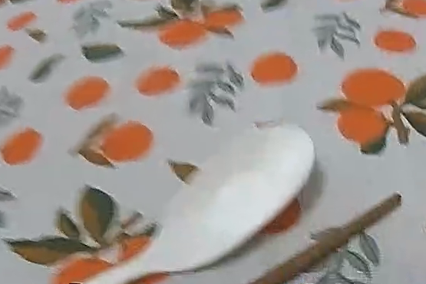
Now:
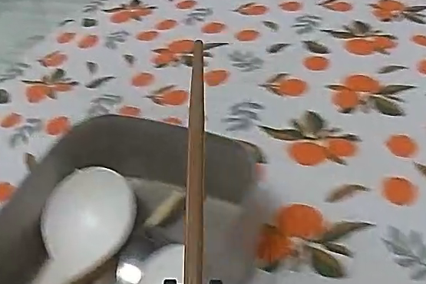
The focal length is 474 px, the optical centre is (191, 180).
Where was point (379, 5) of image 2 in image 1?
out of view
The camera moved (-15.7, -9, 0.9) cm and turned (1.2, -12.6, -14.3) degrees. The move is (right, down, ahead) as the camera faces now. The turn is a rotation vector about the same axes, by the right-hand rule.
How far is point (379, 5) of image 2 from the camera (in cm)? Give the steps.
Same point in image 1: out of view, so can't triangulate
Depth ≈ 41.3 cm
